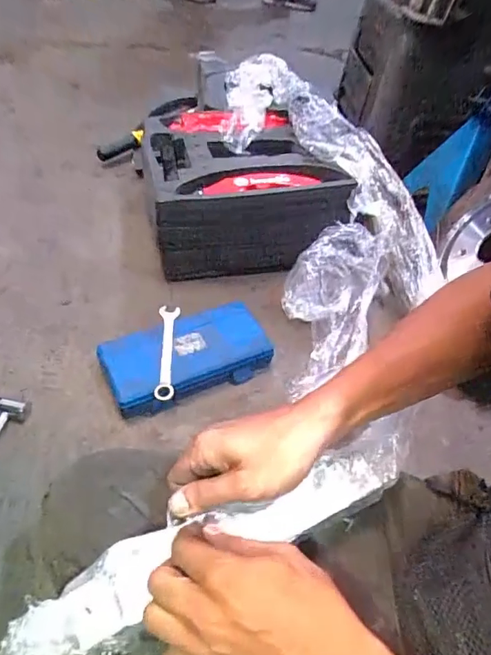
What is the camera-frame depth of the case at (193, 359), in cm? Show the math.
Edges: (108, 385), (264, 331)
Physical size parallel to the image plane ≈ 26.8 cm
Size in the image = √((264 - 108)² + (385 - 331)²) = 165 px
Focal length ≈ 480 px
Distance from the camera = focal length · physical size / size in the image = 480 · 26.8 / 165 = 78.0 cm
